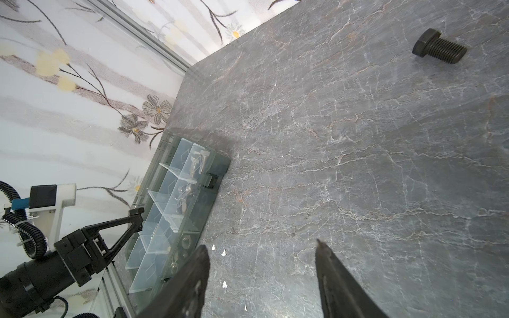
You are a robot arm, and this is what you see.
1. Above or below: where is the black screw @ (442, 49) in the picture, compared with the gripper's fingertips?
In the picture, the black screw @ (442, 49) is above the gripper's fingertips.
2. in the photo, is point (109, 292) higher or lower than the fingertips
Point (109, 292) is lower in the photo.
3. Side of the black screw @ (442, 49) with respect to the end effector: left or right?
Right, judging by the image.
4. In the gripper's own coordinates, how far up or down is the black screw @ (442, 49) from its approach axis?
Jog 94 millimeters up.
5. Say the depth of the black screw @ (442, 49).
Depth: 183 millimeters.
